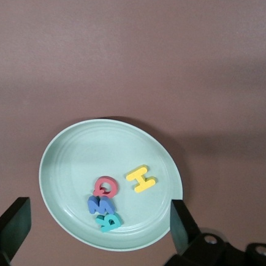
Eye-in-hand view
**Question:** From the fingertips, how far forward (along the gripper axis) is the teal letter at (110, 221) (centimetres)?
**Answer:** 18.1 centimetres.

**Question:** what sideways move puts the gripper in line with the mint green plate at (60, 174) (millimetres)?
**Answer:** Left by 73 millimetres.

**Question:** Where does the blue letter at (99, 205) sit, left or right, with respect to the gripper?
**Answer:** Left.

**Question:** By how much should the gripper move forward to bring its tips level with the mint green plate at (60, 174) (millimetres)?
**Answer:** 187 millimetres.

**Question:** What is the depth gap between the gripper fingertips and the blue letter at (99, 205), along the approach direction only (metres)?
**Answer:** 0.170 metres.

